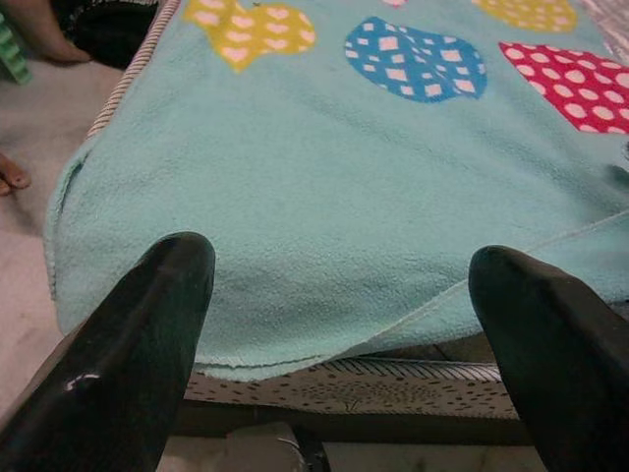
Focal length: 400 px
> Tell me the distance between the camera and the surface at <284, 90>.
A. 11.4 inches B. 6.1 inches C. 39.9 inches D. 21.4 inches
A
> Tell me the distance between the camera and the surface at <476, 410>.
A. 13.6 inches B. 8.2 inches C. 4.9 inches
A
> Tell me the distance between the camera and the surface at <189, 287>.
A. 2.2 inches B. 7.2 inches C. 4.8 inches D. 3.2 inches
D
> Tell me the distance between the camera and the surface at <128, 242>.
A. 3.0 inches B. 7.6 inches C. 4.8 inches
B
> Tell me the distance between the camera and the surface at <439, 38>.
A. 51.5 inches B. 15.5 inches C. 28.2 inches
B
> Tell me the distance between the camera and the surface at <167, 64>.
A. 11.0 inches B. 6.4 inches C. 3.7 inches D. 19.0 inches
A
